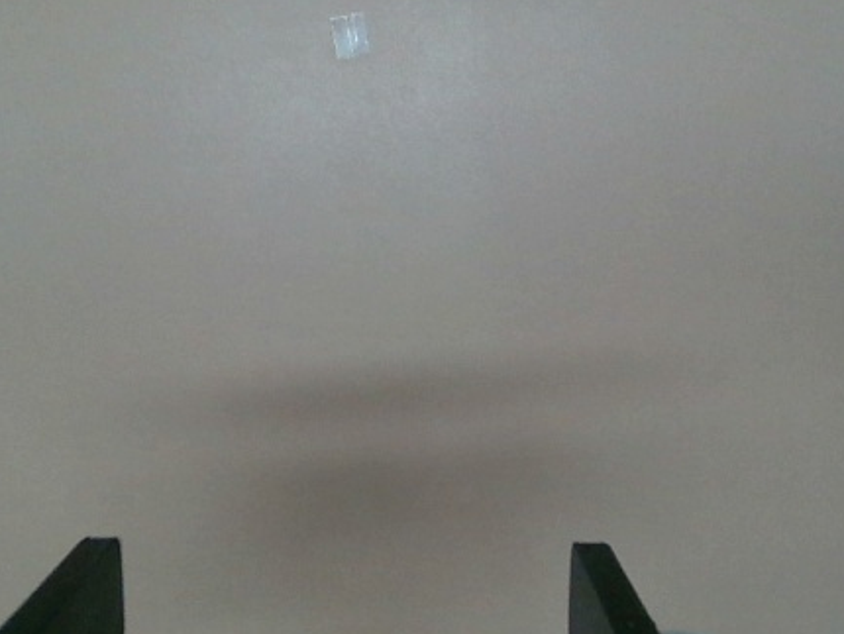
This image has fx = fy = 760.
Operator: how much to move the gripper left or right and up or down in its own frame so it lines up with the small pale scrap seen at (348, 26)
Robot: 25 mm left and 201 mm up
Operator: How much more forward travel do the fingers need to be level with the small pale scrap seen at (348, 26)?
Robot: approximately 394 mm
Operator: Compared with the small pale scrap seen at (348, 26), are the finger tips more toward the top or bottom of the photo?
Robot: bottom
